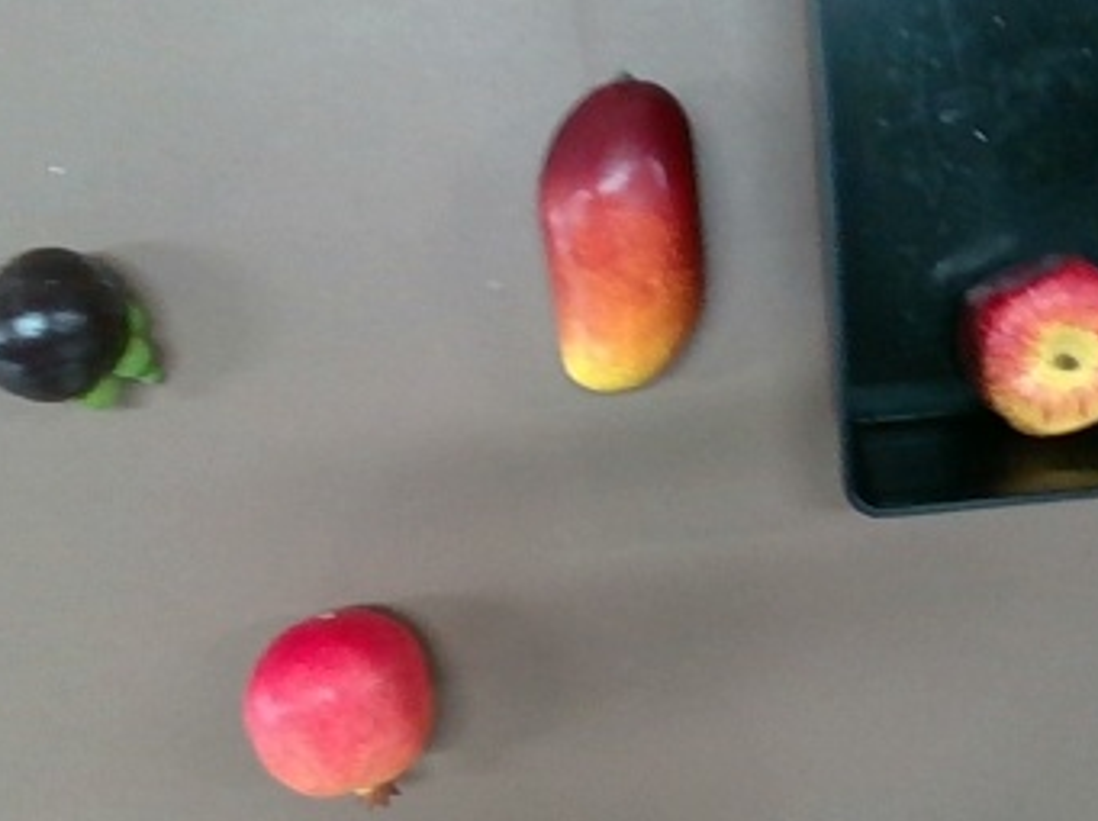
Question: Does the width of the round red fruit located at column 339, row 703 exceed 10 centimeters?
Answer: No.

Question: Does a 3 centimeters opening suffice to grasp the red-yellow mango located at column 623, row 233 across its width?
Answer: No.

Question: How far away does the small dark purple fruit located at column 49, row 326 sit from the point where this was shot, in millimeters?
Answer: 486 millimeters.

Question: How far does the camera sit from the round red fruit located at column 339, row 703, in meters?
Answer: 0.51 meters.

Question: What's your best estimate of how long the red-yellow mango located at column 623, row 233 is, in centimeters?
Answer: 12 centimeters.

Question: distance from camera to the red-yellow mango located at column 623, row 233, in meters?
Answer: 0.47 meters.

